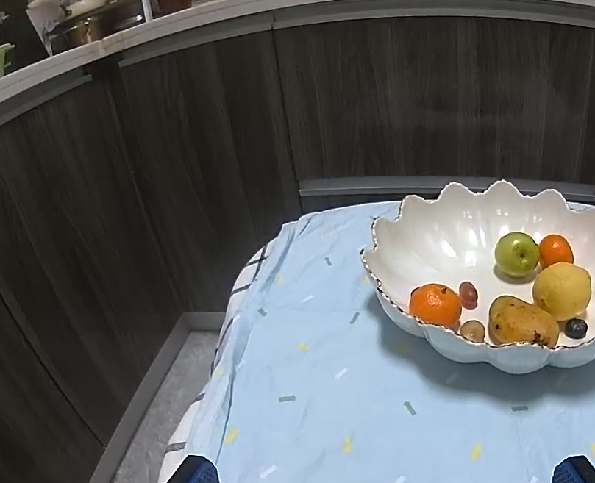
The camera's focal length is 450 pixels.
Of point x=77, y=248 and the yellow round fruit seen at x=562, y=291, the camera is farther from point x=77, y=248.
Comparing the white scalloped bowl seen at x=443, y=238 with the green apple seen at x=516, y=254, the nearer to the camera is the green apple.
Looking at point x=542, y=473 and the small orange seen at x=554, y=251, what sits nearer the lens is point x=542, y=473.
The dark berry seen at x=575, y=328 lies at a distance from the small orange seen at x=554, y=251 of about 9.8 cm.
In camera coordinates, the dark berry seen at x=575, y=328 has a depth of 34.9 cm.
Going straight from the brownish mango seen at x=521, y=323 to point x=479, y=100 covers 51.8 cm.
The larger orange seen at x=435, y=306 is at a depth of 37.8 cm.
